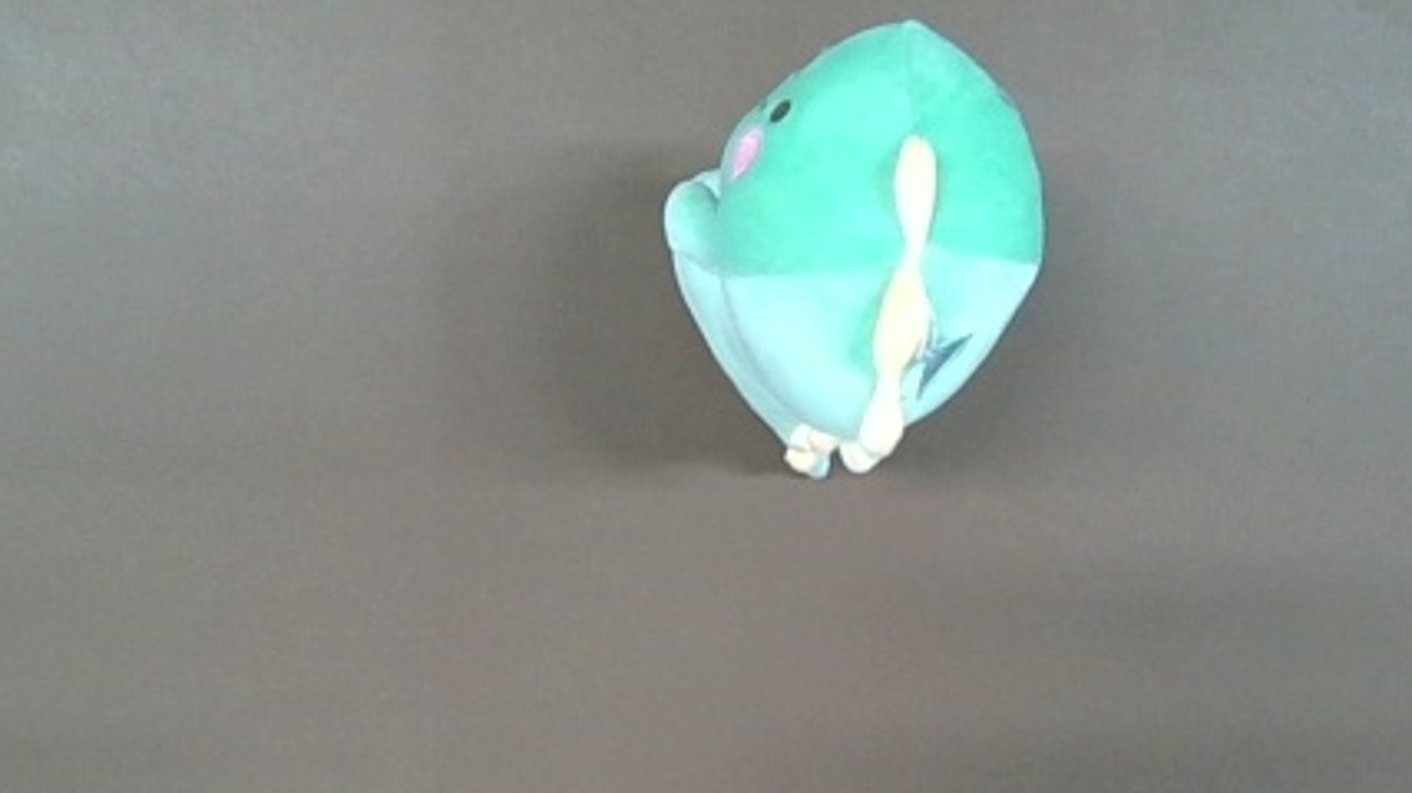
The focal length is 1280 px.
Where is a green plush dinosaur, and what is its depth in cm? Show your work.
Position in the image: (854, 249)
Edge pixels: (745, 115), (978, 364)
Size in pixels = sqrt((978 - 745)^2 + (364 - 115)^2) = 341 px
Real size ≈ 10.7 cm
Depth = focal length * real size / size in pixels = 1280 * 10.7 / 341 = 40.2 cm
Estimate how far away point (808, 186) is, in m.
0.38
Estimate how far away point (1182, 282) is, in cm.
55.4
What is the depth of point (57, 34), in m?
0.53
